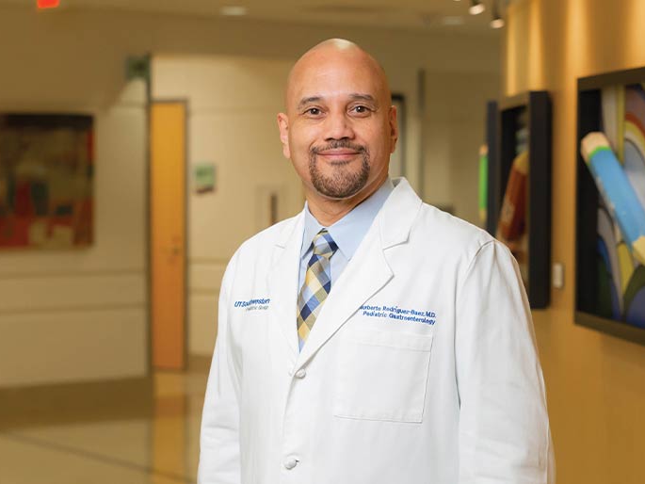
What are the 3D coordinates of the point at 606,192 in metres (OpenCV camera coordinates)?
(1.08, -0.19, 4.70)

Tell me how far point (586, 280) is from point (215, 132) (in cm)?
630

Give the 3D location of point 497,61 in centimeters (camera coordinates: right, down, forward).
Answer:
(159, -163, 1121)

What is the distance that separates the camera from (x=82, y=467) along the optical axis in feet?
24.1

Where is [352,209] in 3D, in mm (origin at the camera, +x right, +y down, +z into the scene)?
(56, -60, 2298)

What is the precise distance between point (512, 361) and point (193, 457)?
5676 mm

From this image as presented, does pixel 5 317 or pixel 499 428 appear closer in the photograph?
pixel 499 428

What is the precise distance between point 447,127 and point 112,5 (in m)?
3.38

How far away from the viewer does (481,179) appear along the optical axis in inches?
306

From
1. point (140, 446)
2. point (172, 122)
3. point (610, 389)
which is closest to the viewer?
point (610, 389)

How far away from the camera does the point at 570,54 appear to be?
216 inches

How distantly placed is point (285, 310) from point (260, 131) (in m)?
8.69

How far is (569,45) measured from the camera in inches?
217

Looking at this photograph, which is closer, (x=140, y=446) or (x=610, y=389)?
(x=610, y=389)

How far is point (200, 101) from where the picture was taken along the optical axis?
35.8ft

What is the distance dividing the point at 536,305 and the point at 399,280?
379 centimetres

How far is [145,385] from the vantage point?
968 cm

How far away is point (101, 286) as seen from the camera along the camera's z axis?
31.2 ft

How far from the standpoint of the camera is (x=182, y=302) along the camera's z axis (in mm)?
11167

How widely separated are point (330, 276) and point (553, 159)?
3.62m

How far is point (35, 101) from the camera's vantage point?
916 cm

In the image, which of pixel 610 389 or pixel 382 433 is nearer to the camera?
pixel 382 433

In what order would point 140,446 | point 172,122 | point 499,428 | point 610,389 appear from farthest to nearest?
point 172,122
point 140,446
point 610,389
point 499,428
